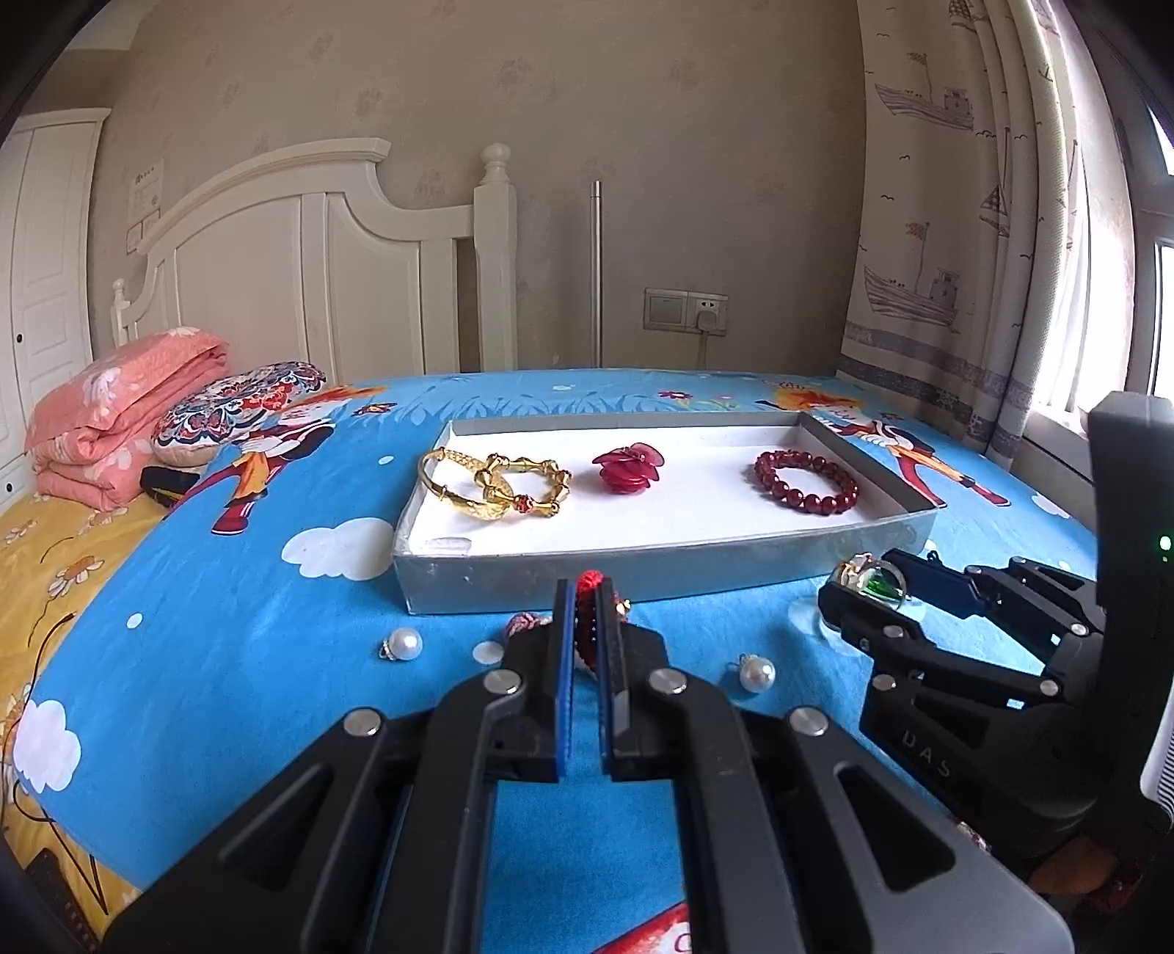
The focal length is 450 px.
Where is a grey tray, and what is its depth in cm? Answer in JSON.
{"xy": [661, 569], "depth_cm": 18.8}
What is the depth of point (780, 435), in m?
0.354
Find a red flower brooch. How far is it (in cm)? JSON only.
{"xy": [628, 470], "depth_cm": 27.4}
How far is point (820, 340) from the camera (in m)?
0.860
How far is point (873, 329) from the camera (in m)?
0.599
